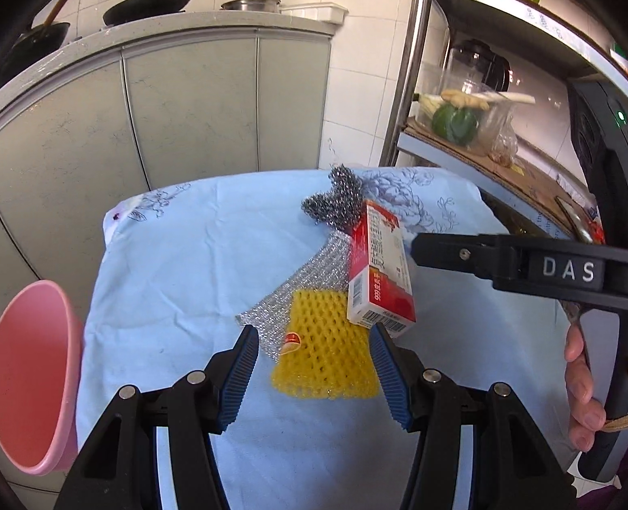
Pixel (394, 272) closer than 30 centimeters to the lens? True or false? true
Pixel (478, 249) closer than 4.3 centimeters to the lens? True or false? false
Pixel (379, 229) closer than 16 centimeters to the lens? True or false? false
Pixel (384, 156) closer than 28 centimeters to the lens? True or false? false
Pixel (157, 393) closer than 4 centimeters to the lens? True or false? false
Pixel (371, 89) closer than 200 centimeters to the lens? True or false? true
